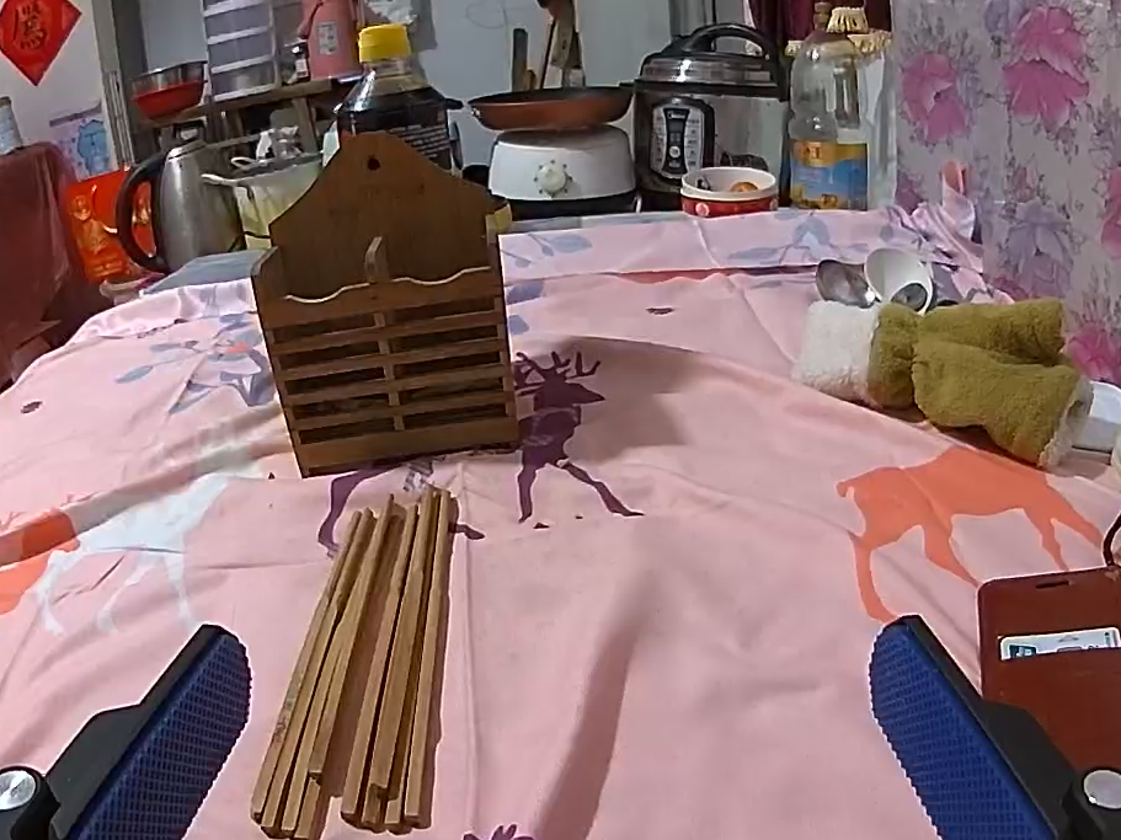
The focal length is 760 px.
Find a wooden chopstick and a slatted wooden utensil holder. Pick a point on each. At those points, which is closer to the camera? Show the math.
Wooden chopstick: at (292, 711), depth ~ 28.5 cm
Slatted wooden utensil holder: at (380, 305), depth ~ 42.0 cm
Compare the depths: 28.5 < 42.0
Closer: wooden chopstick
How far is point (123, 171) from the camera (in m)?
1.97
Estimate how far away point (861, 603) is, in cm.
31.4
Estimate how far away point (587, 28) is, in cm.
226.7
